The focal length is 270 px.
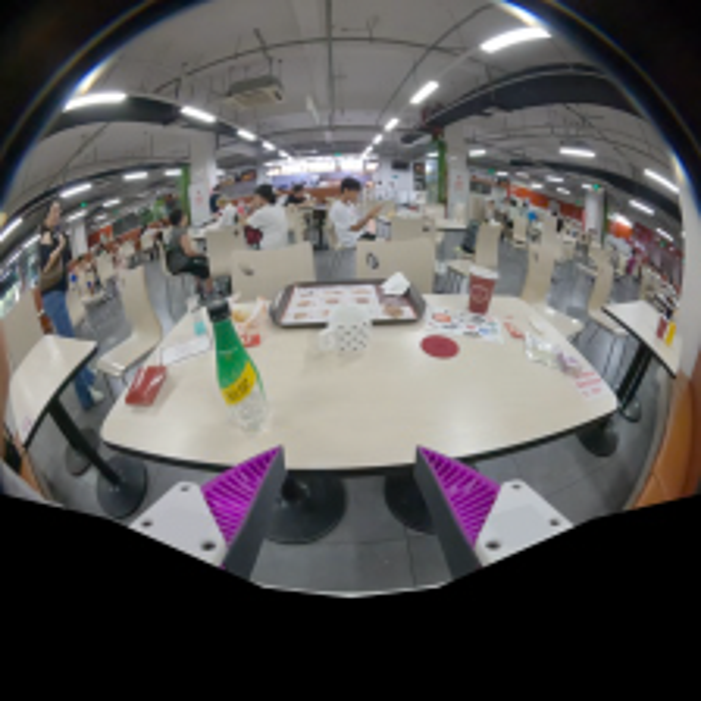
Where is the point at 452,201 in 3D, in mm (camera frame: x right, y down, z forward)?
(2502, -3684, 5801)

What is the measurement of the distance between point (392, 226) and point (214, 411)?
1827 mm

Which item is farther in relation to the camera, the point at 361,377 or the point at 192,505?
the point at 361,377

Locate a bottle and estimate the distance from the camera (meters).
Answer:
(233, 355), 0.352 meters

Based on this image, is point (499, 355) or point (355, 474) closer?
point (355, 474)

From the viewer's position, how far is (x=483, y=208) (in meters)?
5.595

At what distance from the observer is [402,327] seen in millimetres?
687

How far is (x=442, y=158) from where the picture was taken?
531.5 centimetres

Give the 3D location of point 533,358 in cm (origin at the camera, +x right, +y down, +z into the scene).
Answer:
(44.0, 2.3, 55.8)

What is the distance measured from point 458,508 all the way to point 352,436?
0.333 m

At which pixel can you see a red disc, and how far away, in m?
(439,345), 0.611 m

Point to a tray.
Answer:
(327, 308)

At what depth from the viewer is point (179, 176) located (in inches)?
200.30

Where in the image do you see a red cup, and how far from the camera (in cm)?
(480, 295), 71.8 cm

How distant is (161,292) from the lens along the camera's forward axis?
3.208 meters

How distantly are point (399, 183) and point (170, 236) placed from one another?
21.762 feet

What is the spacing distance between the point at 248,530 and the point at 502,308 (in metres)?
0.908

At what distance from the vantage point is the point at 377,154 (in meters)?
6.354

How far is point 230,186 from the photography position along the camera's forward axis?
6.253m

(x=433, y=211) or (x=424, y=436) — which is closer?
(x=424, y=436)

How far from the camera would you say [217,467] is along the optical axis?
356 millimetres
